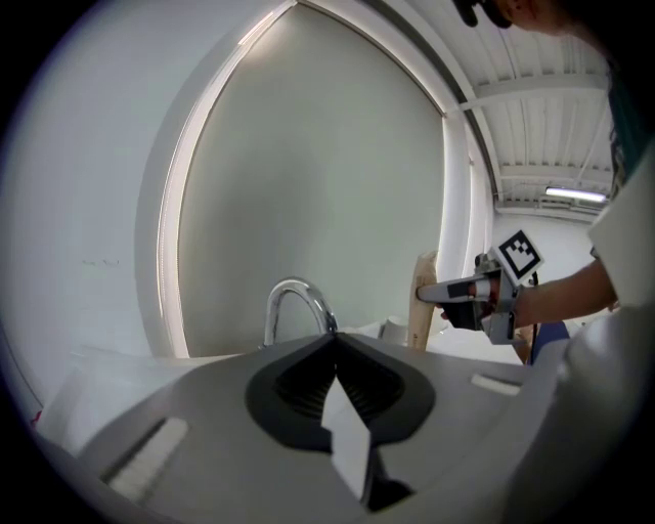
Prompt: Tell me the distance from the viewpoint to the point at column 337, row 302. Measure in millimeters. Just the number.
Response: 589

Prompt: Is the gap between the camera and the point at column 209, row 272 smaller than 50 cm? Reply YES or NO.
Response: YES

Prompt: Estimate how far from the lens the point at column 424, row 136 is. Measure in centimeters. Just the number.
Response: 82

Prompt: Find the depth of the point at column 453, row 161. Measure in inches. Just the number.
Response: 38

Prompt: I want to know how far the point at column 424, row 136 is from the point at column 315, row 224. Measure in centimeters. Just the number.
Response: 110

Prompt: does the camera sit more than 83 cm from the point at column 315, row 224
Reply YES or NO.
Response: NO

